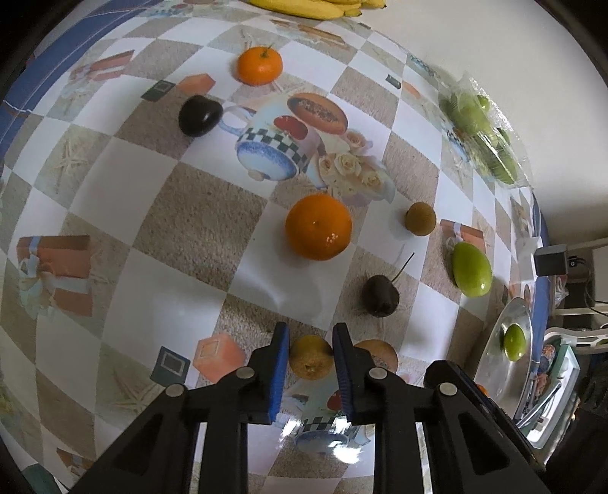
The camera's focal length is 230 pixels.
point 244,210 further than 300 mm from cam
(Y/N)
N

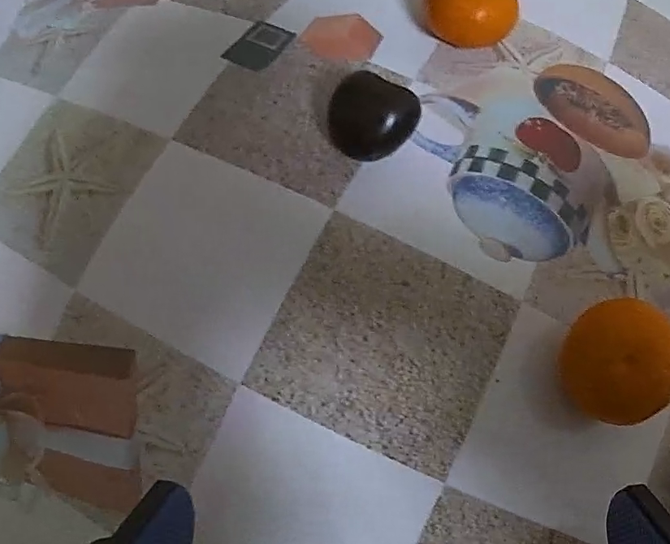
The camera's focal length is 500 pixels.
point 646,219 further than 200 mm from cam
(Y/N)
N

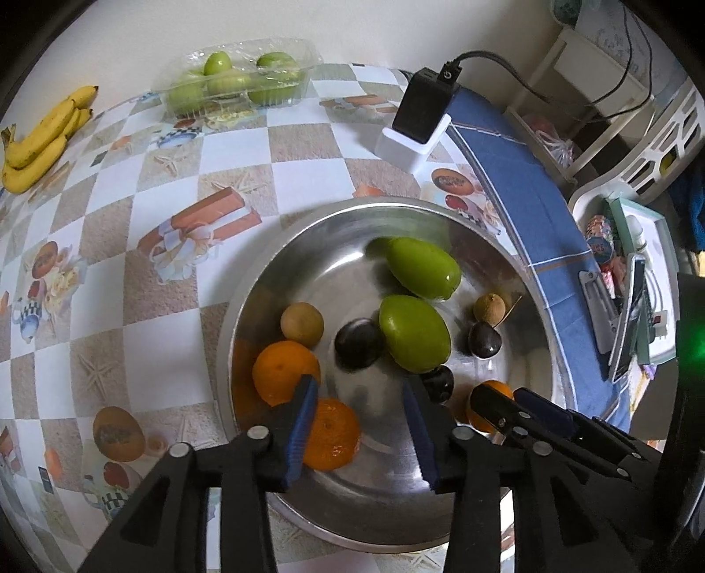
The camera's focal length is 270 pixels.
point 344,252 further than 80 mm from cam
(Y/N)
Y

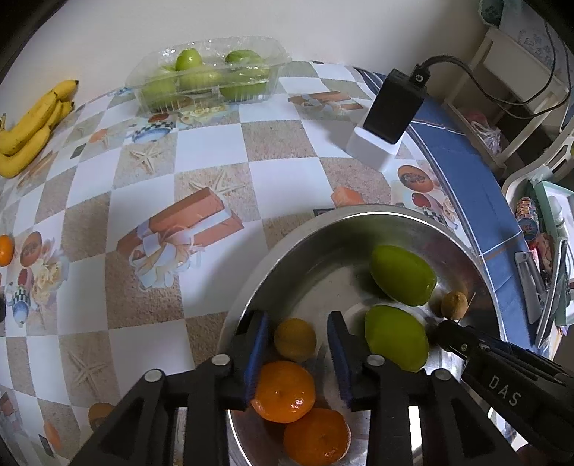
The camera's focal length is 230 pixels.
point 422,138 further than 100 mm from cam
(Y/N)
Y

